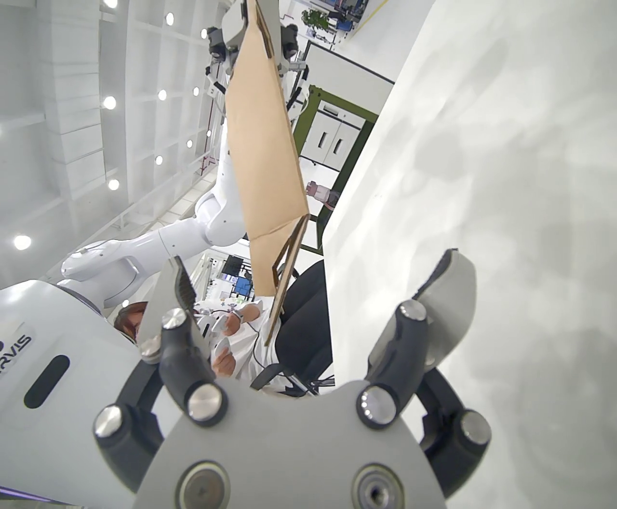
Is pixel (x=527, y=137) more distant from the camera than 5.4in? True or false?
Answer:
True.
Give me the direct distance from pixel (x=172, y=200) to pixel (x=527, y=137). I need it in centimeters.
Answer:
700.3cm.
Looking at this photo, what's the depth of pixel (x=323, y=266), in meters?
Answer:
0.825m.
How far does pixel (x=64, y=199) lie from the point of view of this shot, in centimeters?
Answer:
358.2cm.
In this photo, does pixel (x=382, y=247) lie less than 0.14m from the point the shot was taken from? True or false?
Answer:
False.
